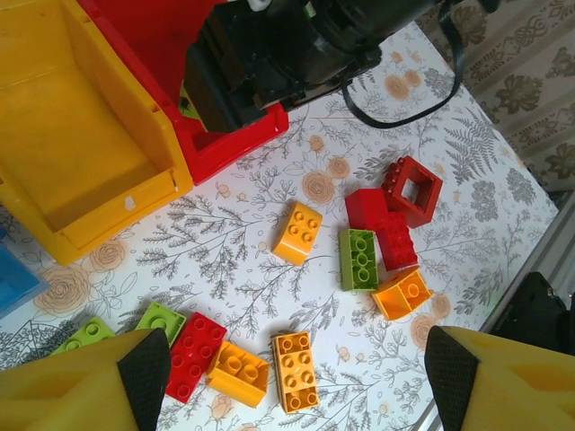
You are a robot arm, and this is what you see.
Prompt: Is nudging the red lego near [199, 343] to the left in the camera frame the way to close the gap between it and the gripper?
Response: no

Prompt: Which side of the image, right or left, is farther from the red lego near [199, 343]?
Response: right

